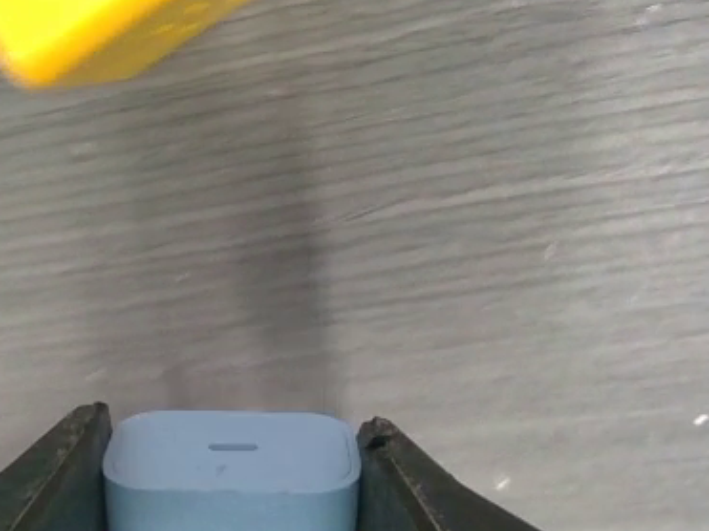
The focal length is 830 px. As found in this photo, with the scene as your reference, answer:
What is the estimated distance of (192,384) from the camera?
0.19 metres

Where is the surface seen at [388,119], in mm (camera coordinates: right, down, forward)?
(6, -30, 175)

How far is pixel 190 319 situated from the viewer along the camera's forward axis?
0.613 feet

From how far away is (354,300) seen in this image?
0.18 m

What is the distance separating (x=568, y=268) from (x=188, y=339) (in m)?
0.09

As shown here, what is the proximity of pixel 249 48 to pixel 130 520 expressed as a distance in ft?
0.32

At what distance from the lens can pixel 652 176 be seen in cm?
17.7

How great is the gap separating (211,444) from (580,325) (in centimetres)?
9.0

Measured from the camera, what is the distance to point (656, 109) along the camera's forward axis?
173mm

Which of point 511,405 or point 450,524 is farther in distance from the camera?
point 511,405

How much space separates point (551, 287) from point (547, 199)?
0.02m

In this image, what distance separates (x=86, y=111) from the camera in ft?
0.58

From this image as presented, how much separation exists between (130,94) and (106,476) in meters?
0.09

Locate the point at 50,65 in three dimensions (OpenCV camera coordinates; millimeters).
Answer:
(-44, -29, 118)

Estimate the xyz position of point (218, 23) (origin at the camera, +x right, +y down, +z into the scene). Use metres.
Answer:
(-0.028, -0.049, 0.172)

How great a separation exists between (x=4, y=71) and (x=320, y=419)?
0.10 meters

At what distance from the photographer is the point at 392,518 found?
0.11 m

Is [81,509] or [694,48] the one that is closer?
[81,509]

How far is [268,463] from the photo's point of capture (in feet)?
0.42

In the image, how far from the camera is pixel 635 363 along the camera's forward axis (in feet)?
0.61

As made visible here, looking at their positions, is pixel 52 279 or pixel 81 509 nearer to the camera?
pixel 81 509
